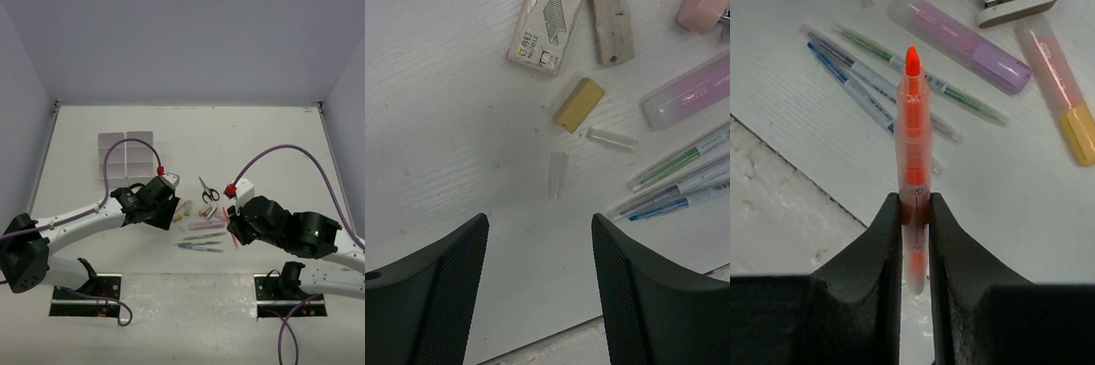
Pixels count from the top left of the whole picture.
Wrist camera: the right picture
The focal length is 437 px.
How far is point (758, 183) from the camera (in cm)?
34.8
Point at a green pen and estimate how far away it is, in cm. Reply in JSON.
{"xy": [965, 100], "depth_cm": 33.4}
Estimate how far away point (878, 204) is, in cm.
34.5
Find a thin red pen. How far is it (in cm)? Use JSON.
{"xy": [911, 118], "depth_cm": 11.0}
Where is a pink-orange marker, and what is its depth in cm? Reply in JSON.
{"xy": [1061, 92], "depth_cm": 31.8}
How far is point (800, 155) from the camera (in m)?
0.350
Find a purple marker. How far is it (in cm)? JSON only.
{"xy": [962, 40], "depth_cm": 32.3}
